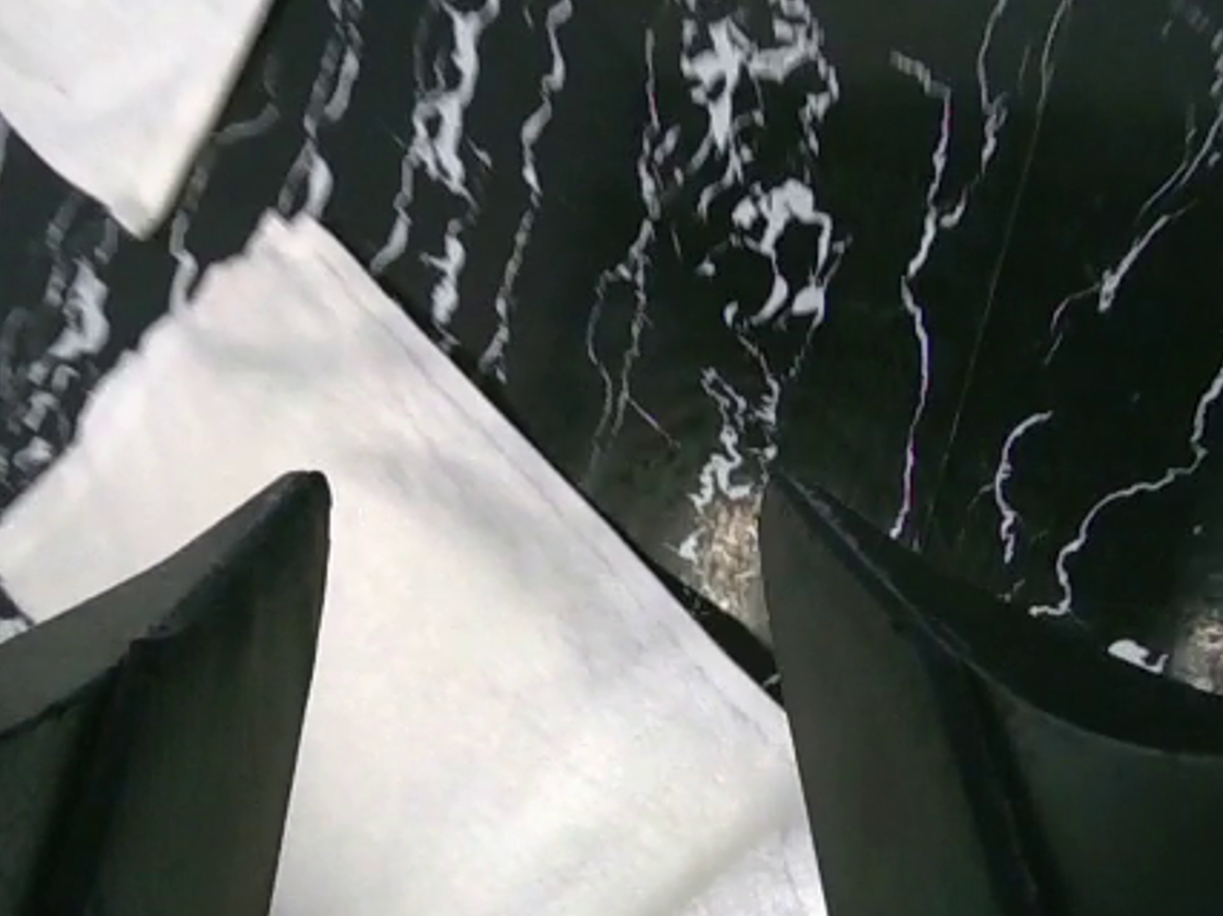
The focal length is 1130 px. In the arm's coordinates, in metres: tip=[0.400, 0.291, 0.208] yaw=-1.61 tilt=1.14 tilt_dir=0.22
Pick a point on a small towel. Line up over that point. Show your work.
Small towel: at (460, 779)
Spot straight below the gripper: (875, 546)
Error right in the image ≈ -0.130 m
Error up in the image ≈ -0.069 m
Image right, in the arm's axes = (cos(yaw), sin(yaw)) = (cos(-1.61), sin(-1.61)) = (-0.039, -0.999)
Image up, in the arm's axes = (-sin(yaw), cos(yaw)) = (0.999, -0.039)
Move = error right × image right + error up × image up = -0.130 × (-0.039, -0.999) + (-0.069) × (0.999, -0.039) = (-0.064, 0.133) m
New position = tip + move = (0.400, 0.291) + (-0.064, 0.133) = (0.336, 0.424) m
Distance to move = √((-0.064)² + 0.133²) = 0.148 m
Lined up before moving (within 0.02 m)? 0.148 ≥ 0.02, so no
